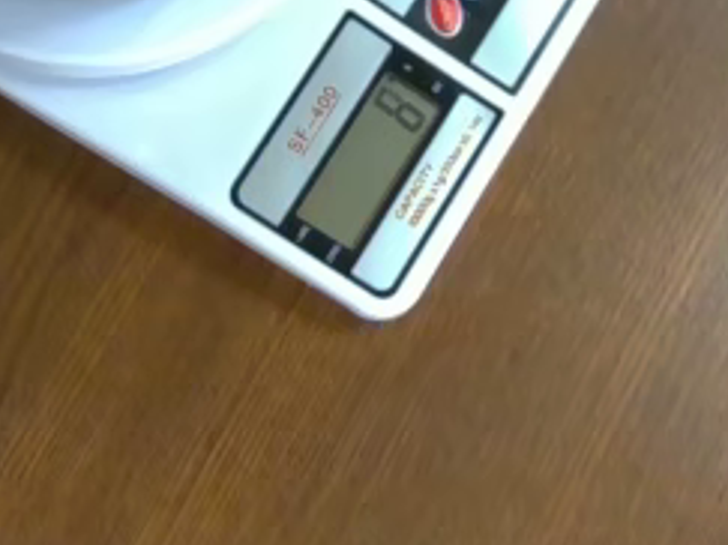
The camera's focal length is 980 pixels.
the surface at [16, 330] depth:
11.5 inches
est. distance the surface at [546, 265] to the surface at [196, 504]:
5.1 inches
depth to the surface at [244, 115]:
11.1 inches
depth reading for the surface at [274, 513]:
11.3 inches
